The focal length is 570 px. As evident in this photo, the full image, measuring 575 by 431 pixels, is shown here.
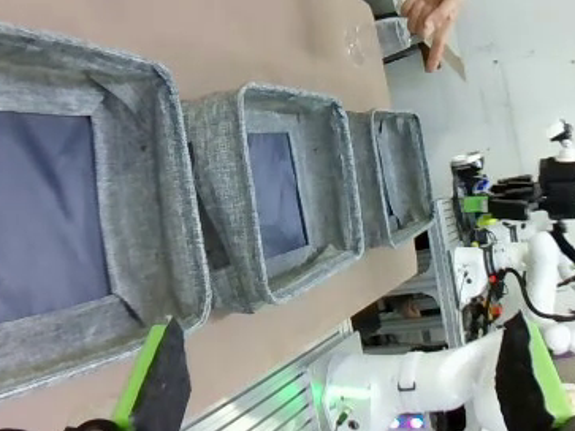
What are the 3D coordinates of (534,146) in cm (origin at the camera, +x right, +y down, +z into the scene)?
(158.7, -43.2, 343.8)

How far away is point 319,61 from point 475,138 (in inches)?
116.67

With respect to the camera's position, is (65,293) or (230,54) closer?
(65,293)

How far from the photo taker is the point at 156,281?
0.489 metres

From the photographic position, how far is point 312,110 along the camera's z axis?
0.766m

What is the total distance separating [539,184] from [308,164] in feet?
1.083

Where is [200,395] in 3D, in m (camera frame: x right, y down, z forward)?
(-0.089, 0.182, 0.558)

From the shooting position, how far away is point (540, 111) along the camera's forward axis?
337.9cm

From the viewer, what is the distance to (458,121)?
368.0 cm

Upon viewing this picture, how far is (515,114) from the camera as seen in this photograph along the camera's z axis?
3.469 metres

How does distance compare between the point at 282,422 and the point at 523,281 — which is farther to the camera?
the point at 523,281

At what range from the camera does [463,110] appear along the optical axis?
3.654 metres

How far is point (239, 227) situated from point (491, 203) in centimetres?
40.9

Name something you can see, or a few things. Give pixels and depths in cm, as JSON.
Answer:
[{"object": "desk", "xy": [260, 16], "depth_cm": 77.4}]

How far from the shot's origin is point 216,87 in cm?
66.0

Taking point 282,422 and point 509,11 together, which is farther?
point 509,11

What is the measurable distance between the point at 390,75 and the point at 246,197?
3.604 meters

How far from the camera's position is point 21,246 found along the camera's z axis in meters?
0.401
